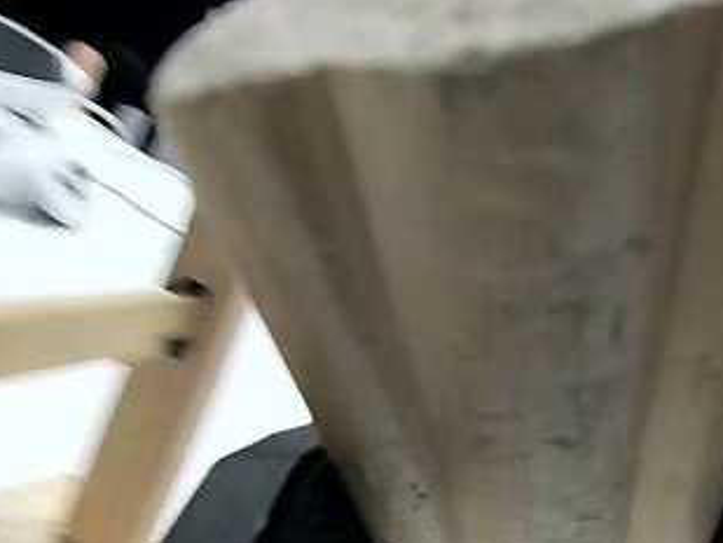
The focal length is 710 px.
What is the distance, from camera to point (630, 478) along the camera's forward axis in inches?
2.45

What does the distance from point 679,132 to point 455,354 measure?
24 mm

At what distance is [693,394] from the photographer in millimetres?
56

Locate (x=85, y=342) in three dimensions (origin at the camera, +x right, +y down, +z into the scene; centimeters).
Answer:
(-8.9, 2.5, 26.2)

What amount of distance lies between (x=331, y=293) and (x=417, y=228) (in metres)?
0.011

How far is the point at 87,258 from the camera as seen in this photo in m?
0.626

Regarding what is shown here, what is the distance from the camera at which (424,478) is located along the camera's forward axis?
0.068 m

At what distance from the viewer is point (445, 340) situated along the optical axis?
0.057 m

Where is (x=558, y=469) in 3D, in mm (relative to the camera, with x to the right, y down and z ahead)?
(18, 18, 62)

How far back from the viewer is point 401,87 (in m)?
0.046

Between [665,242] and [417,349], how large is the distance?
0.070 feet

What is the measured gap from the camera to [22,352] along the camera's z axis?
0.240 metres

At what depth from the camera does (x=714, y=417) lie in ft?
0.188

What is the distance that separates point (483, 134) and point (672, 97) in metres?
0.012

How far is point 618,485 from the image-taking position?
0.206ft

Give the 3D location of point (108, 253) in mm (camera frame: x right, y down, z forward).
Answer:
(-198, -9, 652)
